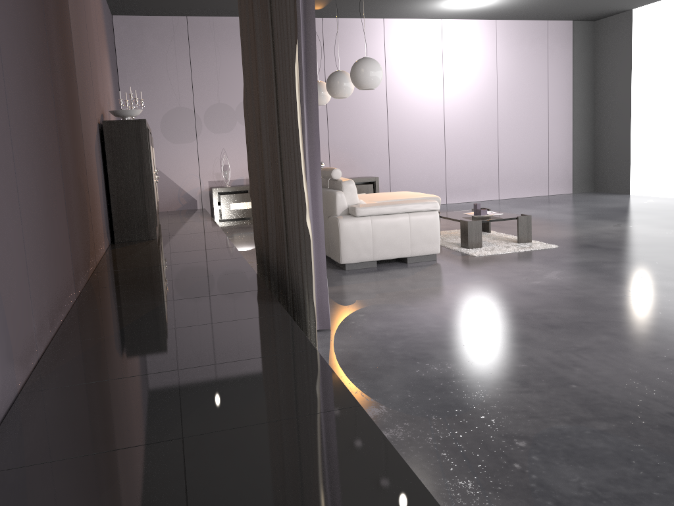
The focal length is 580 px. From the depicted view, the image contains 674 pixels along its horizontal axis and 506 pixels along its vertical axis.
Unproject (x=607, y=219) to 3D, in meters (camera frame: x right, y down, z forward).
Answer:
(3.32, -0.06, 7.15)

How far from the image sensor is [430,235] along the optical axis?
201 inches

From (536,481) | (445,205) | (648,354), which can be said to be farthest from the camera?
(445,205)

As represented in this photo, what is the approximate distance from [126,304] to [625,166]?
9.19 meters

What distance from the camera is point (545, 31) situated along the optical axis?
32.7 feet

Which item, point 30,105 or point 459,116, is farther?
point 459,116

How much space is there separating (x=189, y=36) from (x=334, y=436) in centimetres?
786

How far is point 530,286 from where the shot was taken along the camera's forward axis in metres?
4.09

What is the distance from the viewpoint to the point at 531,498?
1.69 metres

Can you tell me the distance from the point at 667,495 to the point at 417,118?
8.20 meters

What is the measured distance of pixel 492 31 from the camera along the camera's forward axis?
9681 millimetres

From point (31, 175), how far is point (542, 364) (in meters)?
2.37

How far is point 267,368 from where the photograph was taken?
200 centimetres

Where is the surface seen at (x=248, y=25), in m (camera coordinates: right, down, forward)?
(-0.61, -1.36, 3.99)

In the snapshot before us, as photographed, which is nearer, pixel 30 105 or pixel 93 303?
pixel 30 105

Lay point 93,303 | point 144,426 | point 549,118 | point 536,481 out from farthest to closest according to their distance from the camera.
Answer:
point 549,118 > point 93,303 > point 536,481 > point 144,426

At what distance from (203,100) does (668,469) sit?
776 cm

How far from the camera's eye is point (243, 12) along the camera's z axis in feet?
13.7

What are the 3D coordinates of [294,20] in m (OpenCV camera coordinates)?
(-0.19, -0.93, 2.67)

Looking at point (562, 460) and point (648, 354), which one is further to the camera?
point (648, 354)

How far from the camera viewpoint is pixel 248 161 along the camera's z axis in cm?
449

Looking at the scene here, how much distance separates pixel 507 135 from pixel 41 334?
892cm

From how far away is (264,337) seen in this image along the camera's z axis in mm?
2341
